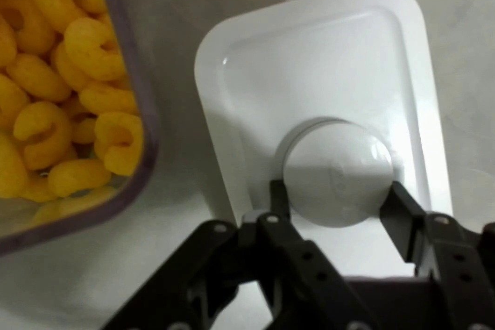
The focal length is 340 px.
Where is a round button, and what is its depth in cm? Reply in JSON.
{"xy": [338, 170], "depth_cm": 15.7}
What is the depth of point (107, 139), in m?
0.188
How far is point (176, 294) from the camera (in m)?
0.086
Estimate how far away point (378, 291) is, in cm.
9.1
